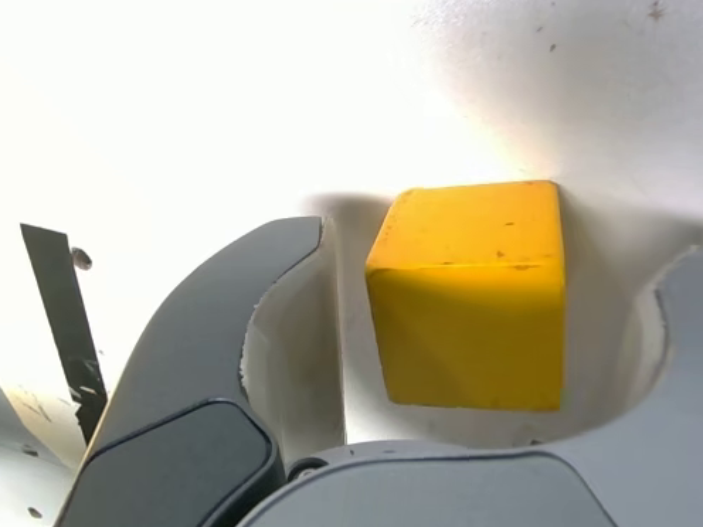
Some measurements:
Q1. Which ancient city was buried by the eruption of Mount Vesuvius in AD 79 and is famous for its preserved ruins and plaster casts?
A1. Pompeii

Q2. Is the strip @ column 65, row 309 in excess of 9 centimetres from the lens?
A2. Yep

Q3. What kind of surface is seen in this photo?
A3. It is a pale, whitish surface with a few dark marks and specks.

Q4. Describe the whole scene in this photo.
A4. A yellow cube with a few small scuffs sits between the grey, curved jaws of a gripper. The surface around it is pale and brightly lit, with some dark specks. A dark strip lies off to the left.

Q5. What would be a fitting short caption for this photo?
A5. Yellow cube between gripper jaws

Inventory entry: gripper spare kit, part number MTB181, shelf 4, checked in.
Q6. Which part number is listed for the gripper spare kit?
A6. MTB181

